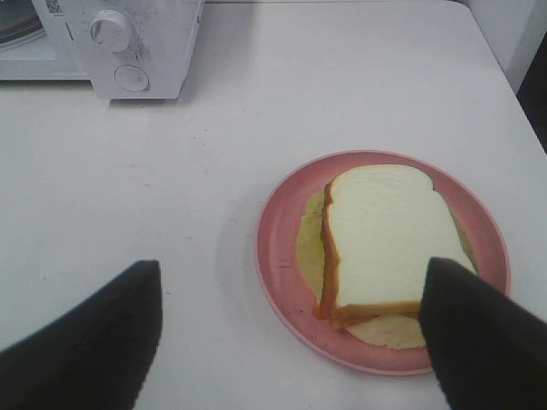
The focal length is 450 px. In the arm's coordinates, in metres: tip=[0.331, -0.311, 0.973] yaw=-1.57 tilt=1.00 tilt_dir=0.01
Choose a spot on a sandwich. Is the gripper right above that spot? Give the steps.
Sandwich: at (388, 236)
Where the gripper would land: below the image
Gap right in the image ≈ 0.081 m
Gap up in the image ≈ 0.126 m
Image right, in the arm's axes = (cos(yaw), sin(yaw)) = (cos(-1.57), sin(-1.57)) = (0.001, -1.000)
Image up, in the arm's axes = (-sin(yaw), cos(yaw)) = (1.000, 0.001)
Move = gap right × image right + gap up × image up = 0.081 × (0.001, -1.000) + 0.126 × (1.000, 0.001) = (0.126, -0.081) m
Goal = tip + move = (0.331, -0.311) + (0.126, -0.081) = (0.457, -0.392) m
Length of the move = √(0.126² + (-0.081)²) = 0.150 m
Lined up (within 0.02 m)? 0.150 ≥ 0.02, so no
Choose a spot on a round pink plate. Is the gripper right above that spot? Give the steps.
Round pink plate: at (284, 264)
Where the gripper would land: below the image
Gap right in the image ≈ 0.000 m
Gap up in the image ≈ 0.125 m
Image right, in the arm's axes = (cos(yaw), sin(yaw)) = (cos(-1.57), sin(-1.57)) = (0.001, -1.000)
Image up, in the arm's axes = (-sin(yaw), cos(yaw)) = (1.000, 0.001)
Move = gap right × image right + gap up × image up = 0.000 × (0.001, -1.000) + 0.125 × (1.000, 0.001) = (0.125, 0.000) m
Goal = tip + move = (0.331, -0.311) + (0.125, 0.000) = (0.456, -0.311) m
Length of the move = √(0.125² + 0.000²) = 0.125 m
Lined up (within 0.02 m)? 0.125 ≥ 0.02, so no
